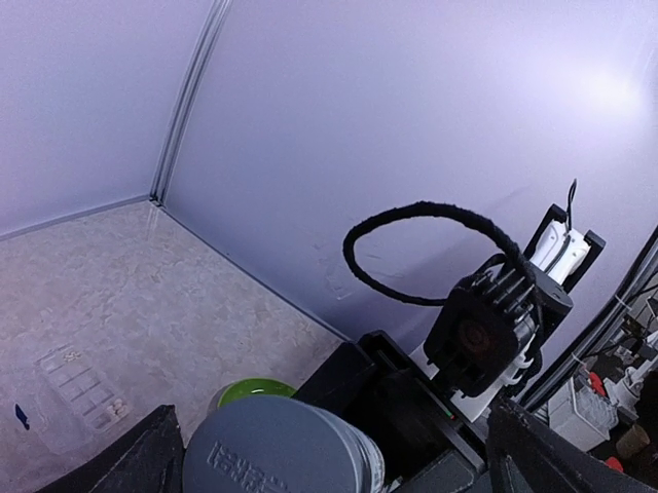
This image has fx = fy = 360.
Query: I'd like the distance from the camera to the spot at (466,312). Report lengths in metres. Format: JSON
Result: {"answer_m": 0.128}
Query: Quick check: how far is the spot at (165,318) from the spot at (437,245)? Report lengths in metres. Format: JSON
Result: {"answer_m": 0.501}
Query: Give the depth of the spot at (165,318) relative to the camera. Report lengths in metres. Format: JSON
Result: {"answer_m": 0.540}
